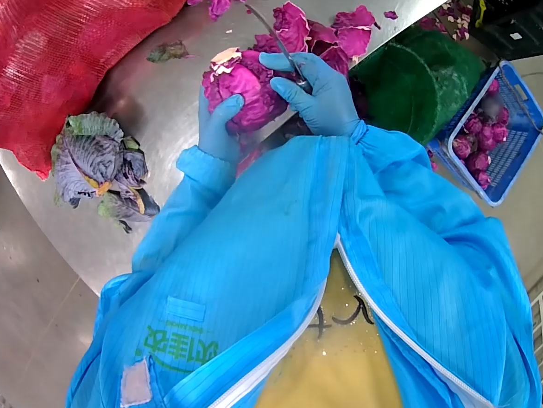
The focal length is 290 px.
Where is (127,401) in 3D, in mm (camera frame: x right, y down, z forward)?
(-84, 109, 118)

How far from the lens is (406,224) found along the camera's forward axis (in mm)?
208

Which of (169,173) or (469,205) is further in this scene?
(169,173)

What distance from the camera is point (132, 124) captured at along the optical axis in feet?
1.94

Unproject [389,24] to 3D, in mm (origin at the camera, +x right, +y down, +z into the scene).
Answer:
(243, -384, 482)

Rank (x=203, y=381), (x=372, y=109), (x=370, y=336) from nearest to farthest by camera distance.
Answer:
(x=203, y=381) → (x=370, y=336) → (x=372, y=109)

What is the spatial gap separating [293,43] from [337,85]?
233 mm

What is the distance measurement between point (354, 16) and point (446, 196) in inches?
15.90

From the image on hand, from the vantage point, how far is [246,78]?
0.33 metres

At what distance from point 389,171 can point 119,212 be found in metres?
0.61

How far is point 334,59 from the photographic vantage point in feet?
1.63

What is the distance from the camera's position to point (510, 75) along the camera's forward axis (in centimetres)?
94.7

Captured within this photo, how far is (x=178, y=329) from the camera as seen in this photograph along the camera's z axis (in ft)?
0.57

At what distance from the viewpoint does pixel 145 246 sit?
383 millimetres

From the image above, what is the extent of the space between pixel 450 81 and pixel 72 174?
129.5cm

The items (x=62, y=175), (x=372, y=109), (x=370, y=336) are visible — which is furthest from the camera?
(x=372, y=109)

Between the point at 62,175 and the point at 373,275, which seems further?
the point at 62,175

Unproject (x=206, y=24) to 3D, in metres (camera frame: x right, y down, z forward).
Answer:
(-0.140, -0.377, 0.503)

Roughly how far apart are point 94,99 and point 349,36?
0.61 meters

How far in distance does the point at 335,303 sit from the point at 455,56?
1256 mm

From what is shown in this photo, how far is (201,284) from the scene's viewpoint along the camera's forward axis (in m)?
0.19

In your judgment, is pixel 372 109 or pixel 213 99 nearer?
pixel 213 99

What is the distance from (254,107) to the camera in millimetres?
353
